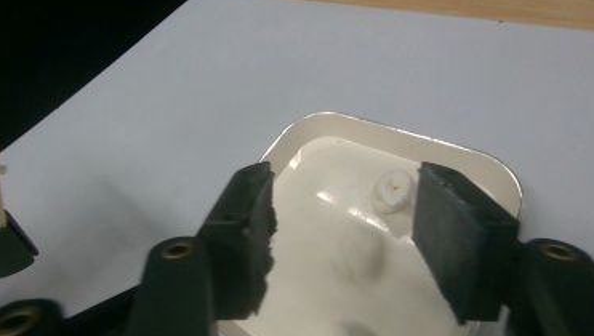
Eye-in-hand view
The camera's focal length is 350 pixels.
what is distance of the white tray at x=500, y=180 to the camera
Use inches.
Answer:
Around 6.9 inches.
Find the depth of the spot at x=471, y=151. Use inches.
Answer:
Around 7.2 inches.
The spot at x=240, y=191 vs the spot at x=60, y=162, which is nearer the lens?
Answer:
The spot at x=240, y=191.
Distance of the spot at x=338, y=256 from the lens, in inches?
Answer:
Around 7.6 inches.
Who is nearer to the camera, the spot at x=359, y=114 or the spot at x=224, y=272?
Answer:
The spot at x=224, y=272.
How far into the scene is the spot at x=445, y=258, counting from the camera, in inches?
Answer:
Around 3.4 inches.
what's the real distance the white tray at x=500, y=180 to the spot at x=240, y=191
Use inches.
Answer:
Around 5.8 inches.
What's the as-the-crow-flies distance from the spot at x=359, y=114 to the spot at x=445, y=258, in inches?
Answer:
Around 7.1 inches.
